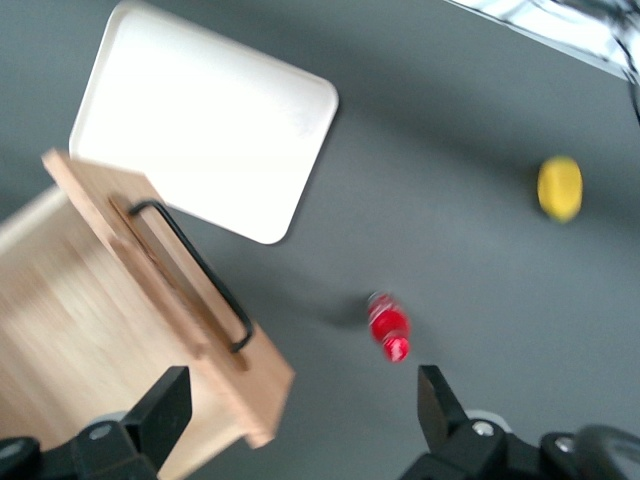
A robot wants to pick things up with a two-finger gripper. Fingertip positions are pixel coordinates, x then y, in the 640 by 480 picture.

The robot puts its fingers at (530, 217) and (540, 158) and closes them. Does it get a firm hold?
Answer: No

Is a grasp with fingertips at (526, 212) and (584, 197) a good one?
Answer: Yes

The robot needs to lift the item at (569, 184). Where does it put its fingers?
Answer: [[524, 189], [583, 190]]

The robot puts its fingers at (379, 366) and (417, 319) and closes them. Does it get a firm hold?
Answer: Yes

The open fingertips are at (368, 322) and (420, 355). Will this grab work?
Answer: Yes

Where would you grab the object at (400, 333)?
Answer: [[372, 342], [414, 329]]

